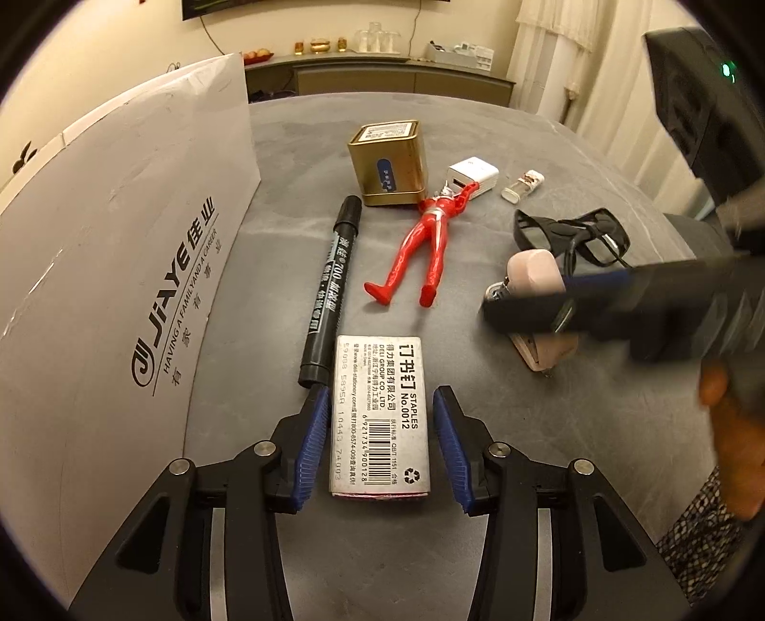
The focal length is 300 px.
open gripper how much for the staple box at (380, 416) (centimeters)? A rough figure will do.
4
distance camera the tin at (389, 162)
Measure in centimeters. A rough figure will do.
18
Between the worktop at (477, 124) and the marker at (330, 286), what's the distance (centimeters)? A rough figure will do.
39
